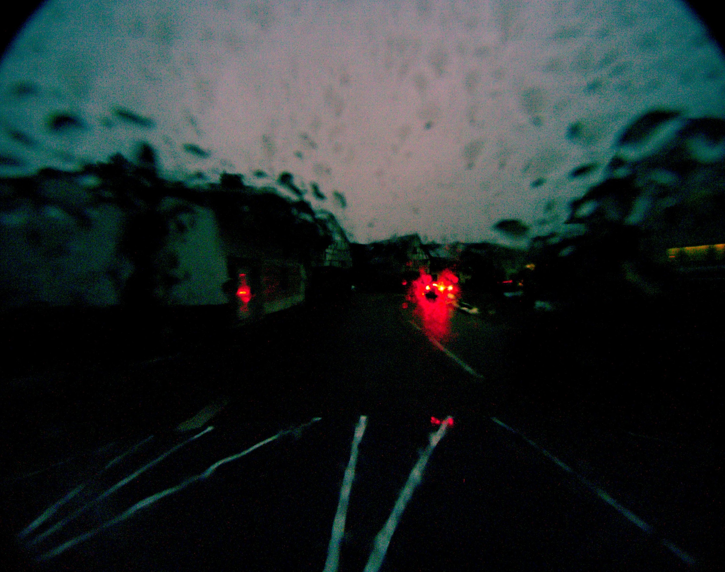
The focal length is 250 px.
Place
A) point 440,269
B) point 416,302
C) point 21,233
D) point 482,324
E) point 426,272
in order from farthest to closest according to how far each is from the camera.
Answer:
point 440,269 > point 426,272 > point 416,302 > point 482,324 > point 21,233

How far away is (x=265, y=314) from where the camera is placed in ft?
36.3

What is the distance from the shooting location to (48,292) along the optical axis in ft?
21.9

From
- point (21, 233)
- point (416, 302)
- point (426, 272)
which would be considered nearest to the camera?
point (21, 233)

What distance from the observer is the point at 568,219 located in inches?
974

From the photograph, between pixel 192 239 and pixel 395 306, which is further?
pixel 395 306

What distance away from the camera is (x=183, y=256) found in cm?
757

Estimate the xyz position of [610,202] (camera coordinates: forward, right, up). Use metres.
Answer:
(21.46, 20.74, 7.27)

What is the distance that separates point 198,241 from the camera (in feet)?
25.2

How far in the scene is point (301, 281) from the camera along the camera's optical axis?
1614 cm

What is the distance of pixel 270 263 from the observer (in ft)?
38.4

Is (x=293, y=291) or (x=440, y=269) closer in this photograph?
(x=293, y=291)

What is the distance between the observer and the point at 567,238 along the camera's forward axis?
31924mm

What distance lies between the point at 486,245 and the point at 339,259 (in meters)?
43.2

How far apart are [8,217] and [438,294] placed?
25604mm

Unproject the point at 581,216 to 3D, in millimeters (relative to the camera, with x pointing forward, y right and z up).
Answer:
(24048, 20529, 6840)

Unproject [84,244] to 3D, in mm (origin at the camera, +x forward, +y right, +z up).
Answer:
(6843, -7500, 1192)

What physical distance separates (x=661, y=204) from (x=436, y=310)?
18.3 metres

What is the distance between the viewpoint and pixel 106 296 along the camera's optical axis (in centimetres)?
704

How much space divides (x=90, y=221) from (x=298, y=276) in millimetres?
9241

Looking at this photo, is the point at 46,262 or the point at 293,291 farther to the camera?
the point at 293,291

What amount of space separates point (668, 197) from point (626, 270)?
5548 millimetres

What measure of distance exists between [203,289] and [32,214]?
4.23 metres
